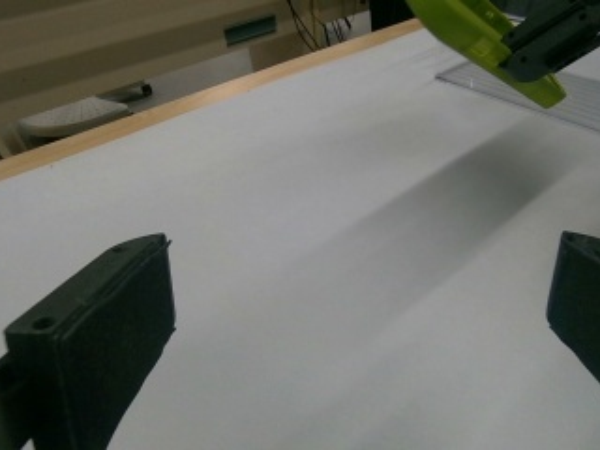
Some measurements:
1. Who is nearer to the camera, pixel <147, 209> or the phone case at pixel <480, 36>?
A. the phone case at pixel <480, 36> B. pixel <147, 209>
A.
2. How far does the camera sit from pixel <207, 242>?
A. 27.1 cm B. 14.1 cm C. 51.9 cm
A.
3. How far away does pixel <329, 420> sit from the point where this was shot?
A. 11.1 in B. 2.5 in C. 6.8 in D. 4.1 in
C.
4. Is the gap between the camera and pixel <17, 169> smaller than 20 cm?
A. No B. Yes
A.
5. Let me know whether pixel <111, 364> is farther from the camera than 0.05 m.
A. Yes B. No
A.
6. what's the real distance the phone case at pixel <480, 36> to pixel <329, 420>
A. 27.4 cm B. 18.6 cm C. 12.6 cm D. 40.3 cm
B.
